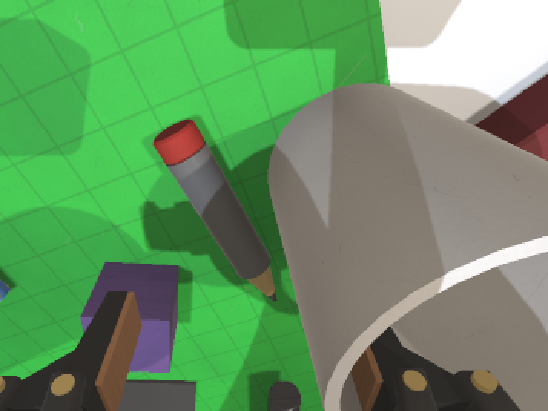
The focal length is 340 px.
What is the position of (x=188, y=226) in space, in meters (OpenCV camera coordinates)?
(-0.041, 0.010, 0.157)

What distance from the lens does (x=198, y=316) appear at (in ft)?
0.612

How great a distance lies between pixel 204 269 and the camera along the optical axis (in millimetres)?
171

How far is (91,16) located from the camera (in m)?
0.113

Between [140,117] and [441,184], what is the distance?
108 millimetres

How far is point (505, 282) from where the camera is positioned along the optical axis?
112 millimetres

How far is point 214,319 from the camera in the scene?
0.189 metres

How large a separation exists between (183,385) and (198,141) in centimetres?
16.9

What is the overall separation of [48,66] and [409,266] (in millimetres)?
132

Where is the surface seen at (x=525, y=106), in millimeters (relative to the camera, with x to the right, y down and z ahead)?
(94, -36, 143)

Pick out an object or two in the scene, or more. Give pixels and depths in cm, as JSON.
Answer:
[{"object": "marker", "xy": [215, 201], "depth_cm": 13.3}, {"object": "tile", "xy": [157, 405], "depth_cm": 22.0}, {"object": "mug", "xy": [436, 224], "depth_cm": 6.0}, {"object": "block", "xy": [151, 304], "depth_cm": 14.2}]

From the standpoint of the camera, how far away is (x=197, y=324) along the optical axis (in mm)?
190

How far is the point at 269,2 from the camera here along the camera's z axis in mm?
119

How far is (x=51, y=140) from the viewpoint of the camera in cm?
12.9
